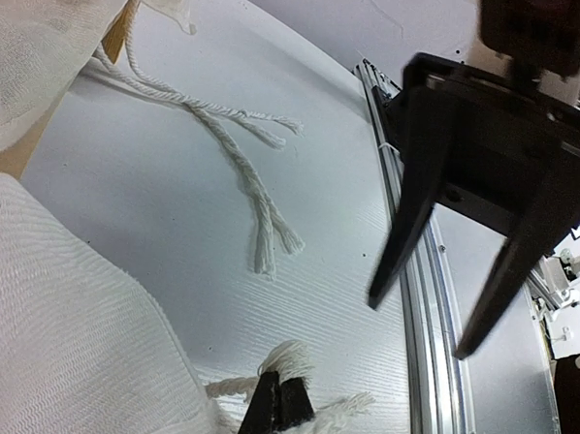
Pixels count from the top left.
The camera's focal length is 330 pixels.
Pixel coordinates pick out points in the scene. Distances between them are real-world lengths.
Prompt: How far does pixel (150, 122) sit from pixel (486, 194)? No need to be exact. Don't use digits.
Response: Twenty-four centimetres.

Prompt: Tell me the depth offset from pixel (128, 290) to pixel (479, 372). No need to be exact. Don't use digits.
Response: Sixteen centimetres.

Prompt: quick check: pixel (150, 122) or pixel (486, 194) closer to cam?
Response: Pixel (486, 194).

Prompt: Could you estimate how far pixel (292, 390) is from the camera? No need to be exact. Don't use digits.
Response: Eight centimetres.

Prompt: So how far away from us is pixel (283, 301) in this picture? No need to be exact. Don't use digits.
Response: Twenty-three centimetres.

